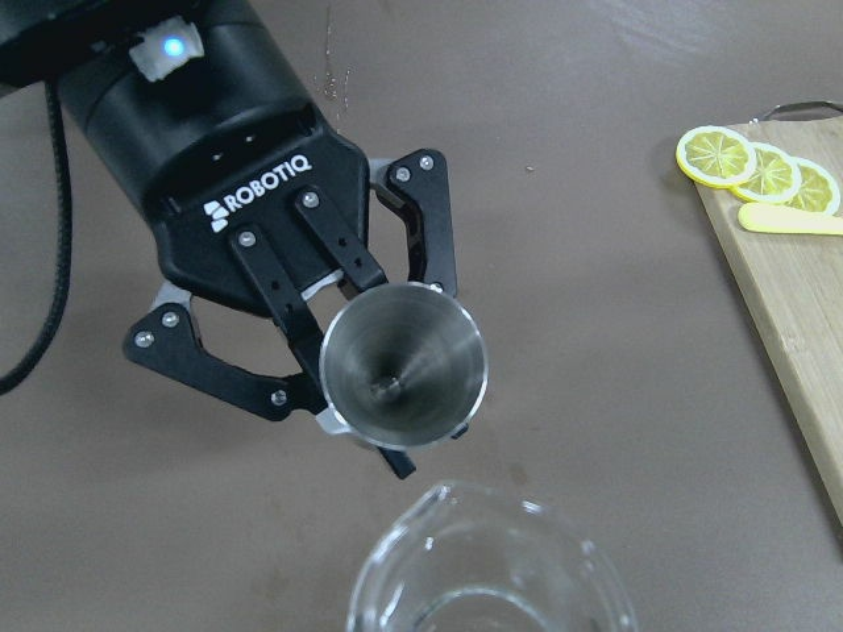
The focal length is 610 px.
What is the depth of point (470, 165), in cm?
47.8
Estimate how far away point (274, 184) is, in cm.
21.0
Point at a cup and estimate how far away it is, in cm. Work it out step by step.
Pixel: (478, 558)
Edges: (369, 556), (603, 556)
Size in pixels = 603 - 369 = 234 px
Physical size: about 14.2 cm
Depth = focal length * physical size / size in pixels = 610 * 14.2 / 234 = 37.0 cm
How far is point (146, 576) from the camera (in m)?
0.35
